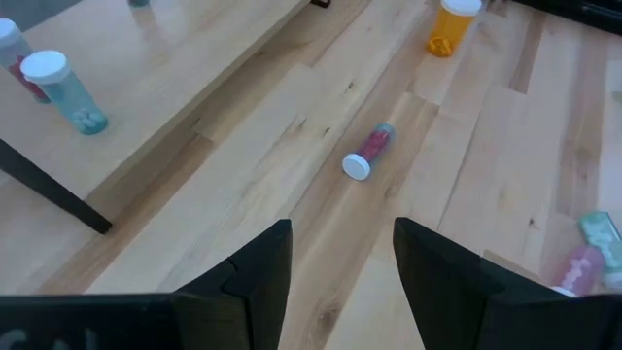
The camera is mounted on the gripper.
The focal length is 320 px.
<question>From the camera's view, which side of the pink-red vial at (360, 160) should you push, right or left, to slide it toward the pink bottle at (581, 270)?
1. left
2. right</question>
<answer>1. left</answer>
<question>Hauling the pink bottle at (581, 270) over to the pink-red vial, which side of the pink bottle at (581, 270) is the leading side, right or left?
1. right
2. left</question>
<answer>2. left</answer>
<question>Which of the pink-red vial or the orange bottle at (457, 18) sits with a smaller gap to the image's upper border?
1. the pink-red vial
2. the orange bottle</question>
<answer>2. the orange bottle</answer>
